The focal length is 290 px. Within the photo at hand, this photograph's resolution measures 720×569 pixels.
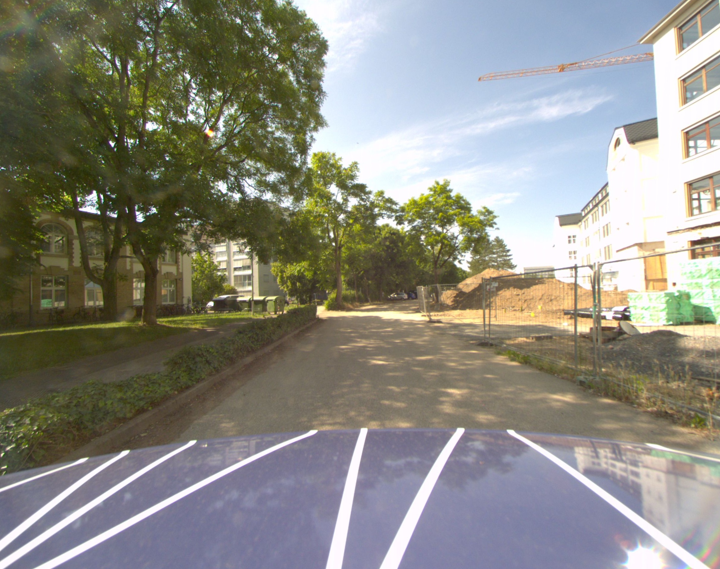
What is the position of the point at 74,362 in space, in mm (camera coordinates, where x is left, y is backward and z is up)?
(7016, -7138, -1926)

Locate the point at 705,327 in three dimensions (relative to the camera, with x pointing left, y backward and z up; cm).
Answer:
(-1358, -1098, -168)

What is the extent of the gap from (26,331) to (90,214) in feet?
34.5

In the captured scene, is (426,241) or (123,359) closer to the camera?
(123,359)

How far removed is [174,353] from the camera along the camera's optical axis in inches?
311

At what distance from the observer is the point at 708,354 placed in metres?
5.27

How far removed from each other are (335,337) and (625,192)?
4088 centimetres

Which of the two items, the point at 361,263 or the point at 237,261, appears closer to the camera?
the point at 361,263

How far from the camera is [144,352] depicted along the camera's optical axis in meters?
8.25

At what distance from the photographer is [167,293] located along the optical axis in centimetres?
2531

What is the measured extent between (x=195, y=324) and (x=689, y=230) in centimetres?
3312

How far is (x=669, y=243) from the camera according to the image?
69.5 feet

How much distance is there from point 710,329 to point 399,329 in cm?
1179

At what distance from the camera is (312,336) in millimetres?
11356

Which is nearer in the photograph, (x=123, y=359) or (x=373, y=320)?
(x=123, y=359)

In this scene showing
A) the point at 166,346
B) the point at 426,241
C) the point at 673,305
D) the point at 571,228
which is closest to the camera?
the point at 166,346

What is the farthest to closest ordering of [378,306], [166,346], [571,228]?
[571,228] → [378,306] → [166,346]

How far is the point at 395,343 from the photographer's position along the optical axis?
384 inches

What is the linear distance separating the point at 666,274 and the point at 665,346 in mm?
4310

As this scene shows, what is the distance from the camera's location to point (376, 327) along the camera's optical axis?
14.3 m

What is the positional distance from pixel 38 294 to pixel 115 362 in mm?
18218

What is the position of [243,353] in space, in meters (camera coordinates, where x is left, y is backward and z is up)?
(2.64, -6.56, -1.58)

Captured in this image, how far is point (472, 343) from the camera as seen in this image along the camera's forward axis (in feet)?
30.6
